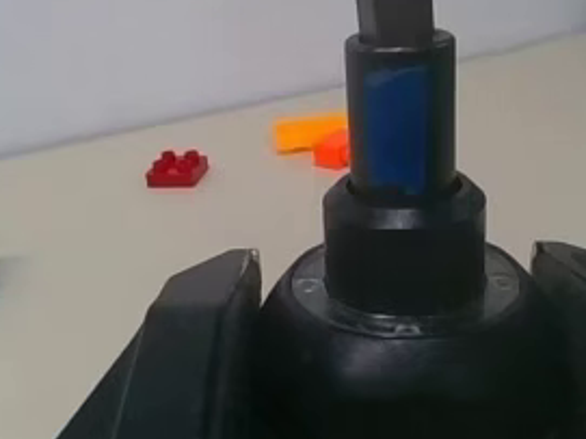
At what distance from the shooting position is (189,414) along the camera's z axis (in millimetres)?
68

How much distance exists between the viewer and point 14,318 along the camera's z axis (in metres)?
0.402

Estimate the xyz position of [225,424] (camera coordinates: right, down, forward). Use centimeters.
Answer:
(-0.6, 1.7, 7.2)

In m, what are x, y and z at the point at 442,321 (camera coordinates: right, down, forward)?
(0.014, 0.010, 0.082)

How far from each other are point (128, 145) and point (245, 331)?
0.536 meters

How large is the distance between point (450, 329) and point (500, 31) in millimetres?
688

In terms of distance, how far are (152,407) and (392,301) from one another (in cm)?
2.6

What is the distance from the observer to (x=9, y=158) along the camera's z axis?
60.1cm

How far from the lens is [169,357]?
0.245ft

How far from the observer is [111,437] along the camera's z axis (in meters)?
0.068

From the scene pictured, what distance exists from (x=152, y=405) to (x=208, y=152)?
513 mm

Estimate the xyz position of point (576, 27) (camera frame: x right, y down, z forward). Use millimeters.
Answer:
(254, -172, 751)

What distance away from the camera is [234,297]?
0.085 metres

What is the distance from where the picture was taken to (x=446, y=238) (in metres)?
0.080

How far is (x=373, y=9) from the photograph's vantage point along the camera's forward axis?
0.258 ft

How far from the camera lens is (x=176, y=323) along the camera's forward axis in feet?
0.260
